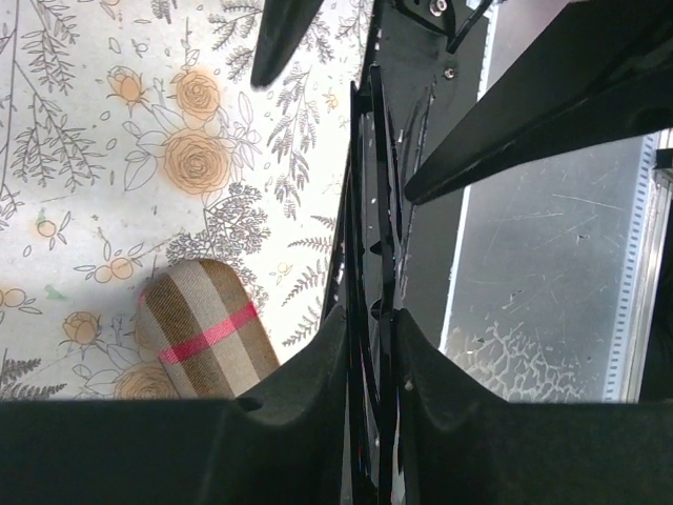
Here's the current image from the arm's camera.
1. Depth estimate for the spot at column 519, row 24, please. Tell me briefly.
Roughly 437 mm from the viewpoint.
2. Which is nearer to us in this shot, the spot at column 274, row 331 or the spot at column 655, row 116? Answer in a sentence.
The spot at column 655, row 116 sits closer.
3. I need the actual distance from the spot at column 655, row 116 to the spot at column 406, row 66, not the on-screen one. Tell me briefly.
approx 310 mm
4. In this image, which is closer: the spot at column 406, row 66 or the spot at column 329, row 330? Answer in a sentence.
That would be the spot at column 329, row 330.
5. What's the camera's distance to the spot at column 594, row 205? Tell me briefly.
About 544 mm.
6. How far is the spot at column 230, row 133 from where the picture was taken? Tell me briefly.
303 mm or so.
